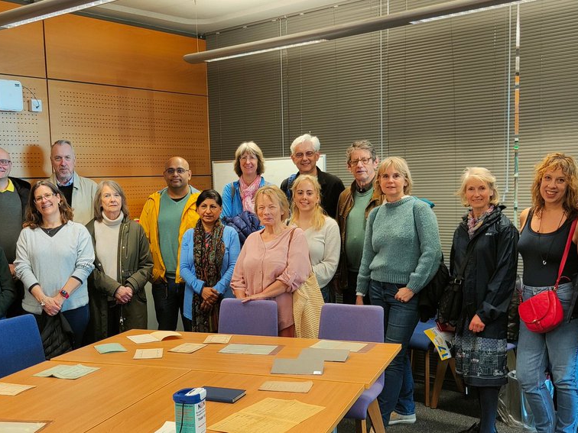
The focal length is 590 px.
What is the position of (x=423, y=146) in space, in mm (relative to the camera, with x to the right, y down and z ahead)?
(1191, -622, 5276)

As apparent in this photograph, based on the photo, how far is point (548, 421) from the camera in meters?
3.34

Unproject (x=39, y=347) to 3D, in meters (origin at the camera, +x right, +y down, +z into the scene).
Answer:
(-1.44, 0.75, 3.37)

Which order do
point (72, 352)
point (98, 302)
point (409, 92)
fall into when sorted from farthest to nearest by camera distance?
point (409, 92) > point (98, 302) > point (72, 352)

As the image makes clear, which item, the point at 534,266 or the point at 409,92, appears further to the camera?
the point at 409,92

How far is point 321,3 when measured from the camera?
565cm

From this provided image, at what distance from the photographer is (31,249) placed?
4.03 metres

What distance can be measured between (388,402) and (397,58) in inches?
121

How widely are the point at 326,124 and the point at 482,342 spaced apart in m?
3.00

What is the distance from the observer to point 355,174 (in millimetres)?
4360

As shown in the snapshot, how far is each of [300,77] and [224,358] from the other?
12.5ft

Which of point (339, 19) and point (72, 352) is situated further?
point (339, 19)

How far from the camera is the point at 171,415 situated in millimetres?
2166

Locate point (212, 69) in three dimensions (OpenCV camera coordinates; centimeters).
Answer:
(-86, -165, 665)

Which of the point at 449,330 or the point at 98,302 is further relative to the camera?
the point at 98,302

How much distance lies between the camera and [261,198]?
386 cm

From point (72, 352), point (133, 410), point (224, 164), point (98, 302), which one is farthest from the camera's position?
point (224, 164)

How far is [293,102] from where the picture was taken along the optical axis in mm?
6094

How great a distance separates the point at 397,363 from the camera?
12.4 feet

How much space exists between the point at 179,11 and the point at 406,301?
388 centimetres

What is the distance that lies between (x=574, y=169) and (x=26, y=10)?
3.40m

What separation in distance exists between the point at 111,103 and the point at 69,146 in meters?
1.07

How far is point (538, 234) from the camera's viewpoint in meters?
3.28
